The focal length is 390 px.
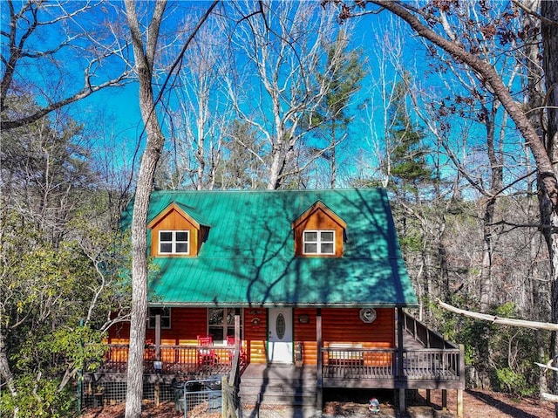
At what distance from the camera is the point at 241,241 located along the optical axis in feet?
46.7

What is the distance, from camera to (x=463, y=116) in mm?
7988

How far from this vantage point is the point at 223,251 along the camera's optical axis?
45.8ft

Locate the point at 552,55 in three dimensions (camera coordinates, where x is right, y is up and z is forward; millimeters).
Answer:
(2945, 1653, 4234)

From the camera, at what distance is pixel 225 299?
12.0 metres

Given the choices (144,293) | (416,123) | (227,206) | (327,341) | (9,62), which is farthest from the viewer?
(416,123)

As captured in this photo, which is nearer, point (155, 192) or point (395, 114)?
point (155, 192)

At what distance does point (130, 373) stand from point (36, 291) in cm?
258

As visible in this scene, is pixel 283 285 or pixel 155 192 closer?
pixel 283 285

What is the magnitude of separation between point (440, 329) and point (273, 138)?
1332 centimetres

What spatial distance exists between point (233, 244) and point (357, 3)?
35.3 feet

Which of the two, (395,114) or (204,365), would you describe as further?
(395,114)

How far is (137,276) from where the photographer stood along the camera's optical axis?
7.30m

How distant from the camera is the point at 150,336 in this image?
13320 millimetres

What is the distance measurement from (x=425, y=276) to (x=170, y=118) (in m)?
19.0

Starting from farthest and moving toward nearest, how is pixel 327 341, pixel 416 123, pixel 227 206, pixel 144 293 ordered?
pixel 416 123
pixel 227 206
pixel 327 341
pixel 144 293

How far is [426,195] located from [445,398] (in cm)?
1447

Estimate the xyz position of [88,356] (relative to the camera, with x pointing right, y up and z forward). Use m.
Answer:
(-3.92, -3.03, 8.08)

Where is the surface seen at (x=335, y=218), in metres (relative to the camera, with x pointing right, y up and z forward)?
(1.93, -0.33, 13.47)

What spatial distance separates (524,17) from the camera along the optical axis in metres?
9.20

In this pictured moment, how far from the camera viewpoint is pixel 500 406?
41.4 feet

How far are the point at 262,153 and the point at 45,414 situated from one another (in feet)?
77.6

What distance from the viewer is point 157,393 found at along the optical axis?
11.9 metres
